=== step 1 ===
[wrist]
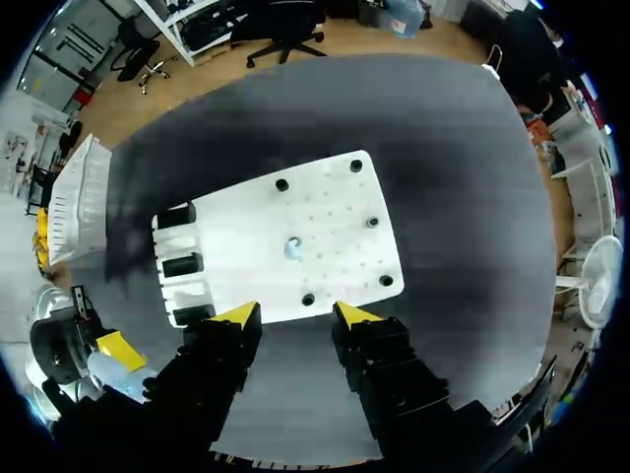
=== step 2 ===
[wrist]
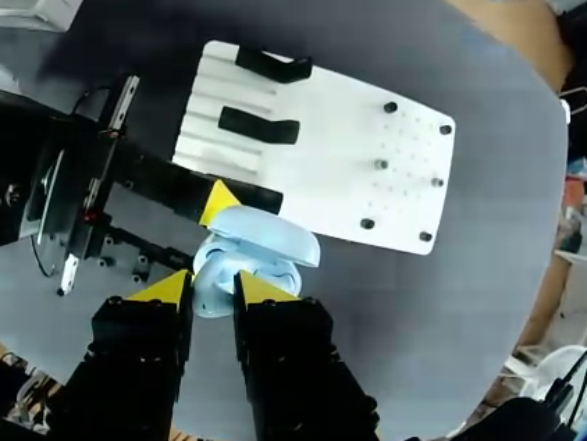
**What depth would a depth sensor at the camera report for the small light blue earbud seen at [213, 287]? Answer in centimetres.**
12

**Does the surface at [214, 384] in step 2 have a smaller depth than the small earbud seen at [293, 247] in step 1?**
No.

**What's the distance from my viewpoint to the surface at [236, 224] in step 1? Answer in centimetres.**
22

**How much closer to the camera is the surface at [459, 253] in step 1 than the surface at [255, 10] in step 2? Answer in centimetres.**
6

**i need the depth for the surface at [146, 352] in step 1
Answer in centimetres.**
24

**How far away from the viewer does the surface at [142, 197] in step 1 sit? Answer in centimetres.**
26

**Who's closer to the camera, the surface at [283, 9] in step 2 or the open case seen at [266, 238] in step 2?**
open case seen at [266, 238] in step 2

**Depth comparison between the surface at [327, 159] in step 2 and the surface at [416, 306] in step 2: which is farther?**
surface at [416, 306] in step 2

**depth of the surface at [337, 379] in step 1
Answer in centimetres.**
20

